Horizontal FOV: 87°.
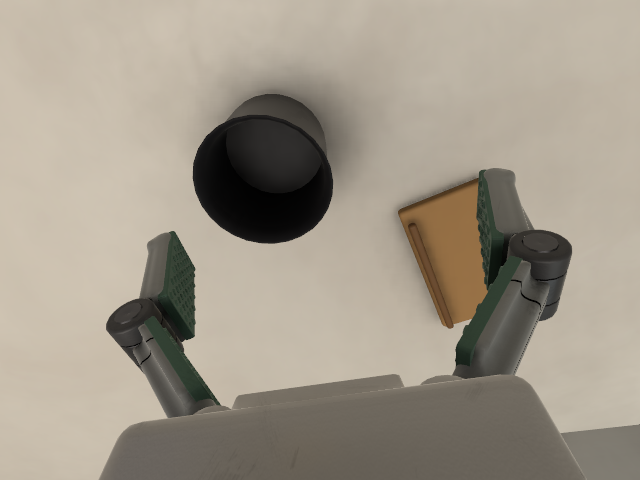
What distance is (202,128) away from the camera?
0.940ft

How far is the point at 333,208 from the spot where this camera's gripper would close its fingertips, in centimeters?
17.5

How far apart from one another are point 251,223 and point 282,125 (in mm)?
88

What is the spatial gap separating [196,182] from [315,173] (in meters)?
0.114

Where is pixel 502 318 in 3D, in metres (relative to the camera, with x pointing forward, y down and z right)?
(0.082, 0.019, 0.045)

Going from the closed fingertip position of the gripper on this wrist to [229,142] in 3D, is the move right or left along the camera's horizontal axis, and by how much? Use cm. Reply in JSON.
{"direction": "left", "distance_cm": 8.1}

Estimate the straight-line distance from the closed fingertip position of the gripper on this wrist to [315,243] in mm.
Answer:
197

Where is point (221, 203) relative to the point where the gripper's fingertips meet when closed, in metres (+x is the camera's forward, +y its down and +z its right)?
(0.098, -0.020, -0.078)

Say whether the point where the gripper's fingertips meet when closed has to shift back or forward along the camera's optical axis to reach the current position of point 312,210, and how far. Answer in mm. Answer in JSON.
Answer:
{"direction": "forward", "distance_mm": 98}

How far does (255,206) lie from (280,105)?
87 millimetres

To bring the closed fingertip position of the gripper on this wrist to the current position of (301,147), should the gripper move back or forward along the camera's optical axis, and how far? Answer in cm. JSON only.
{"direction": "forward", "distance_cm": 13.4}

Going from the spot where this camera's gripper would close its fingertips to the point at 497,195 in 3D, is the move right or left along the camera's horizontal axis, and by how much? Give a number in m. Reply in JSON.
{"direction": "right", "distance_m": 0.063}

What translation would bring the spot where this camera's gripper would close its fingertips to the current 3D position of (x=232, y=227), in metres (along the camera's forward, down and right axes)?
(0.094, -0.002, -0.068)

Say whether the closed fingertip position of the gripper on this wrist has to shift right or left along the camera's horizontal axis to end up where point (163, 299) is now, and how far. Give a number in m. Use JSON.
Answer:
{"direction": "left", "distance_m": 0.058}

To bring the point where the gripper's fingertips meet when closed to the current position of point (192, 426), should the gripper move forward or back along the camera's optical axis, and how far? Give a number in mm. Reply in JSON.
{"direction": "back", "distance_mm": 97}

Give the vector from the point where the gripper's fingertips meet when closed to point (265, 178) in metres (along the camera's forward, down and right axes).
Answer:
(0.150, -0.049, -0.052)

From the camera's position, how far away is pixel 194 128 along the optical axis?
0.287 m

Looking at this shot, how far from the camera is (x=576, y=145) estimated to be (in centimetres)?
29.8

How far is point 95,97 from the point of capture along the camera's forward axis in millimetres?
272

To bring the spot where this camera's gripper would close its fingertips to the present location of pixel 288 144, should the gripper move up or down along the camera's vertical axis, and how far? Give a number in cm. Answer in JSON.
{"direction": "up", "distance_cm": 7.5}
